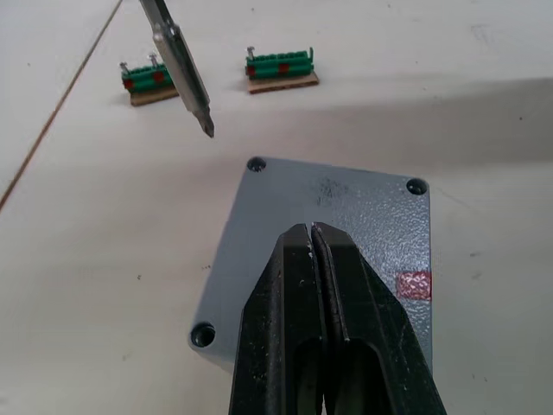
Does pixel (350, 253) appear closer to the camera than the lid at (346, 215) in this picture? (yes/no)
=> Yes
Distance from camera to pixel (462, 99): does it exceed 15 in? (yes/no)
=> No
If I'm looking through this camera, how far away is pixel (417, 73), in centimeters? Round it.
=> Around 25 cm
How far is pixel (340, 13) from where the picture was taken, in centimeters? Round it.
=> Around 29 cm
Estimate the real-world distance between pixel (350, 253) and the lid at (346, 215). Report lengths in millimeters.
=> Around 47 mm
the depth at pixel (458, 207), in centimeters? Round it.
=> Around 18 cm
